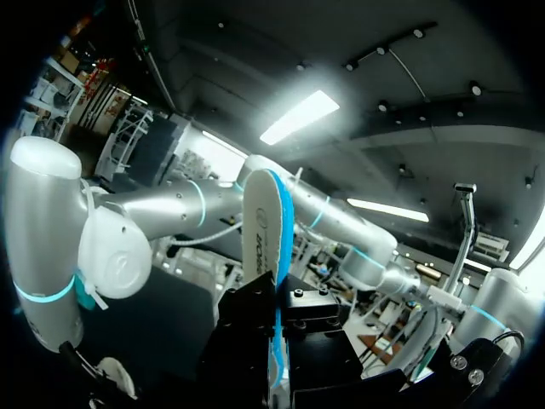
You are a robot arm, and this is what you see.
Is the surface at (422, 209) nearer than 1 m to the camera or not? Answer yes or no.
no
Is the surface at (376, 160) nearer than 1.5 m to the camera or not? Answer yes or no.
no
Is the surface at (367, 197) nearer than 2 m to the camera or not? Answer yes or no.
no
Is the surface at (319, 84) nearer than 4.7 m to the camera or not? Answer yes or no.
yes
Is the surface at (421, 189) nearer than 5 m to the camera or not? Answer yes or no.
yes
